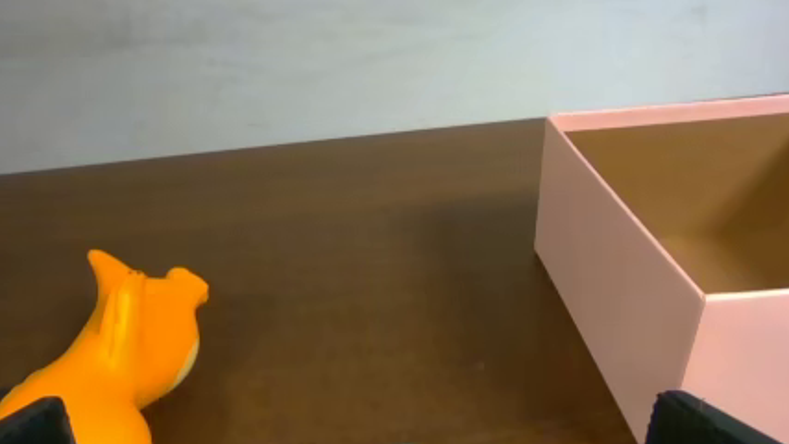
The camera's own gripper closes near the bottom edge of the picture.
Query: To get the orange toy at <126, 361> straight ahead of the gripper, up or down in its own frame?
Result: Down.
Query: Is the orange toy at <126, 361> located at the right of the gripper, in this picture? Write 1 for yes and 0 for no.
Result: 0
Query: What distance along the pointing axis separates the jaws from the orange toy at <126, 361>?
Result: 148mm.
